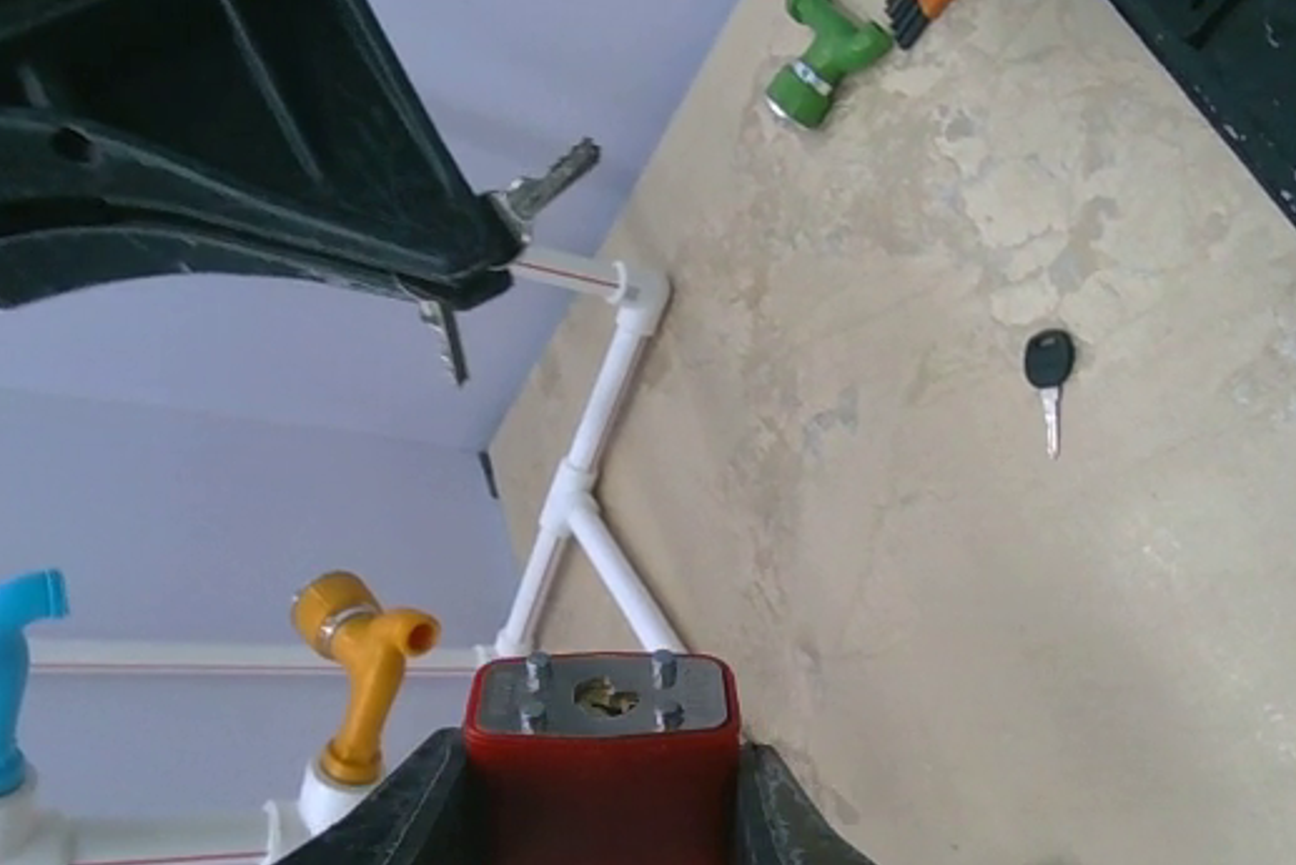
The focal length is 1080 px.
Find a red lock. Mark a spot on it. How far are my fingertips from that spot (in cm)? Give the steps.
Where the fingertips would meet: pixel (610, 771), depth ~ 14.8 cm
Red lock: pixel (602, 733), depth ~ 12.6 cm
Ahead = object depth - fingertip depth = 12.6 - 14.8 = -2.2 cm
Right of the fingertips ~ 0.0 cm
Down from the fingertips ~ -0.8 cm
Straight-line distance = sqrt(ahead**2 + right**2 + down**2) = sqrt((-2.2)**2 + 0.0**2 + (-0.8)**2) = 2.3 cm
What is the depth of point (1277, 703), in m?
0.434
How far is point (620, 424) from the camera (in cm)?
91.0
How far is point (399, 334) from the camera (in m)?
1.021
